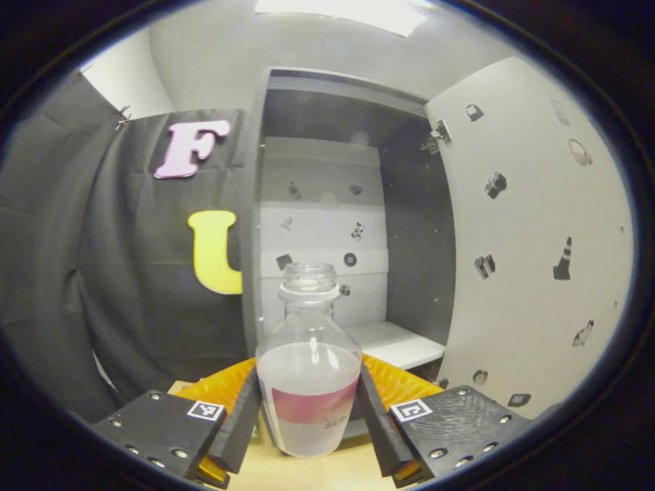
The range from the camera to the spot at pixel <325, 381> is 8.4 centimetres.
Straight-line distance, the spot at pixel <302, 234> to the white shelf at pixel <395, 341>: 38.5 centimetres.
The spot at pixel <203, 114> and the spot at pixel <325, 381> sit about 118.3 centimetres from each other.
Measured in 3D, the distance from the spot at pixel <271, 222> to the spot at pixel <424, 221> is 37.5 centimetres.
